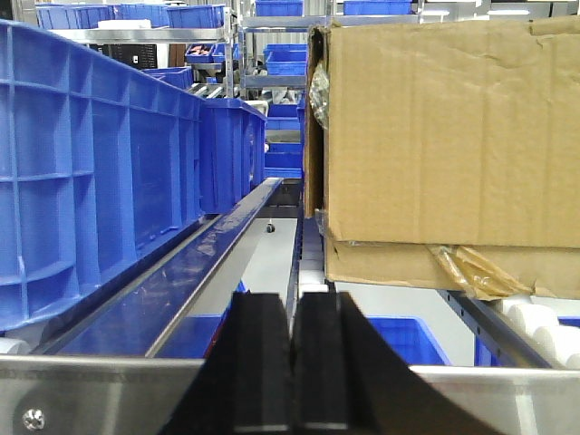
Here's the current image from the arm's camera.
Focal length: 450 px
deeper object, the spot at pixel (137,171) vs the spot at pixel (205,309) = the spot at pixel (137,171)
camera proximity the spot at pixel (312,390) vs the spot at pixel (567,246) = the spot at pixel (312,390)
deeper of the spot at pixel (312,330) and the spot at pixel (508,27) = the spot at pixel (508,27)
the spot at pixel (386,281) distance to camera = 340 millimetres
true distance the spot at pixel (386,281) to the spot at pixel (137,171) = 231 millimetres
